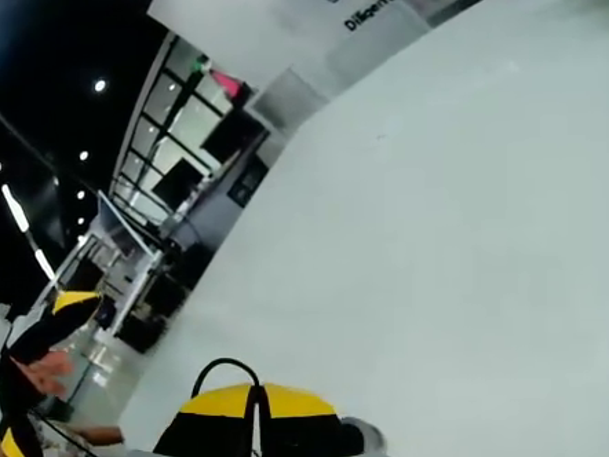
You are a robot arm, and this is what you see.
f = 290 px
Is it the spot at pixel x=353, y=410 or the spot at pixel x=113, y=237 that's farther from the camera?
The spot at pixel x=113, y=237
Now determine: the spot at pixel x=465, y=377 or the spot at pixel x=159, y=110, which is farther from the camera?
The spot at pixel x=159, y=110
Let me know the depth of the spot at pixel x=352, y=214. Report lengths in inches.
~14.3 in
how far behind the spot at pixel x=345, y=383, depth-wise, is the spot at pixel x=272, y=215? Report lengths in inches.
~15.8 in
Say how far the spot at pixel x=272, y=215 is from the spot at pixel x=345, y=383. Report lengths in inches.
~17.2 in
